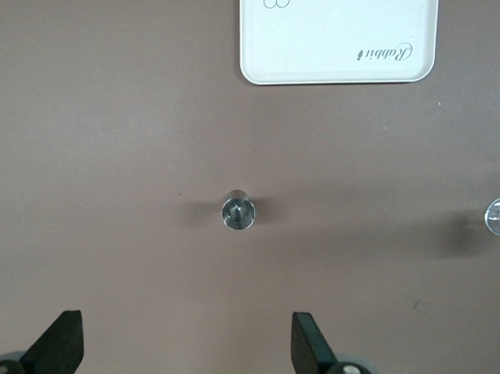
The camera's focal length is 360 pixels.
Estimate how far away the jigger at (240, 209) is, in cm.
52.0
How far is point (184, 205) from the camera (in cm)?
62.0
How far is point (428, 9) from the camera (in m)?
0.560
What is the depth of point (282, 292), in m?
0.633
